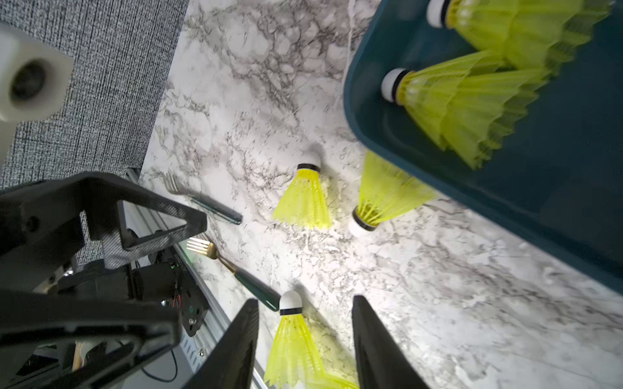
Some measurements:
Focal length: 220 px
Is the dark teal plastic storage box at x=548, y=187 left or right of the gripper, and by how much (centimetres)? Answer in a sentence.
For the fingers to line up with the dark teal plastic storage box at x=548, y=187, the hand should shift 17.4 centimetres to the right.
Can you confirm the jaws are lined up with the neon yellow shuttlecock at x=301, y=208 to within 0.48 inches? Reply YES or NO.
NO
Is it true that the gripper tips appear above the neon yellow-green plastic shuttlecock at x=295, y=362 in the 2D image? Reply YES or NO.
YES.
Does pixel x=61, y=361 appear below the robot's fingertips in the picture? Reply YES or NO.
YES.
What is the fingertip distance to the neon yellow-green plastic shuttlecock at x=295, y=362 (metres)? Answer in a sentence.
Right now, the neon yellow-green plastic shuttlecock at x=295, y=362 is 0.174 metres from the gripper tips.
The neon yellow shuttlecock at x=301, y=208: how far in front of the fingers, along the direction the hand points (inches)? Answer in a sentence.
The gripper's remaining advance to be level with the neon yellow shuttlecock at x=301, y=208 is 4.8 inches.
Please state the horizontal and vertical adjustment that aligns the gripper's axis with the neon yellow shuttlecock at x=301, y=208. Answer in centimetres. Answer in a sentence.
Aligning the claw with the neon yellow shuttlecock at x=301, y=208 in the tool frame takes 0.3 centimetres to the left and 2.4 centimetres down.
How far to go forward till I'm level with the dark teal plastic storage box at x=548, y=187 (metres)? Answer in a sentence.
Only counting the approach direction, the dark teal plastic storage box at x=548, y=187 is forward of the fingertip plane by 0.078 metres.
